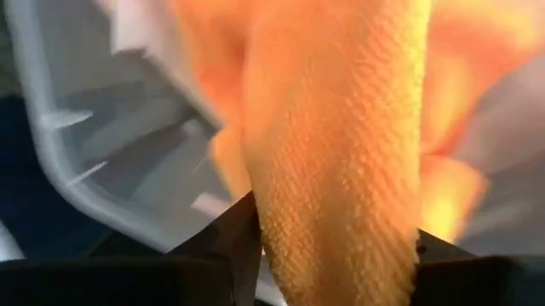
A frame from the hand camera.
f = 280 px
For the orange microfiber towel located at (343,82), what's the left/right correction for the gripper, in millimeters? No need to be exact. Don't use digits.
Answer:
right by seven millimetres
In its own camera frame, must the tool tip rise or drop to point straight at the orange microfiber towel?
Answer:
up
